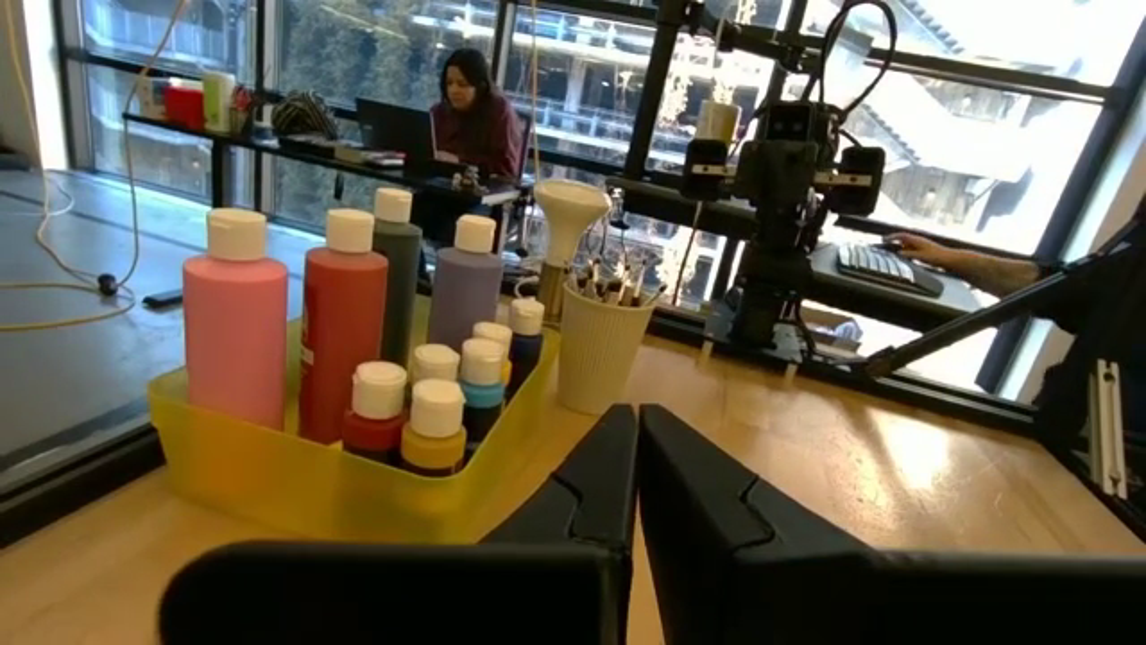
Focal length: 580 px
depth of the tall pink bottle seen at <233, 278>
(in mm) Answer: It's about 289 mm away.
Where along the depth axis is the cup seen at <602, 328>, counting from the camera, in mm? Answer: Close to 491 mm.
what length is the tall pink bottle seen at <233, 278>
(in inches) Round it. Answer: Around 4 in, longest side.
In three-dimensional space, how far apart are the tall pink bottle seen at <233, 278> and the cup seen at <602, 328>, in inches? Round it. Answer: About 11 in, straight-line.
